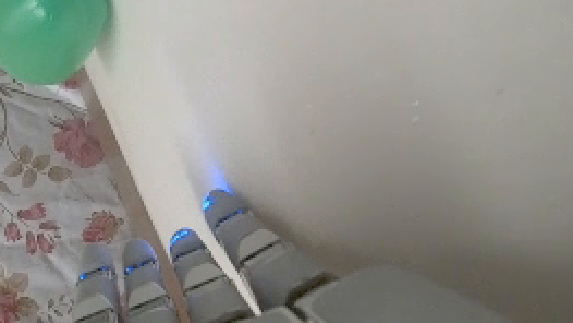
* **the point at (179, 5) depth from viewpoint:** 18.5 cm
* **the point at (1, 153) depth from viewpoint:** 48.4 cm
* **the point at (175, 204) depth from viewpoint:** 27.3 cm
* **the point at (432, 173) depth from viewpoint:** 10.9 cm
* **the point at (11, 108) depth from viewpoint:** 51.2 cm
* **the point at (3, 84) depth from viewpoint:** 52.0 cm
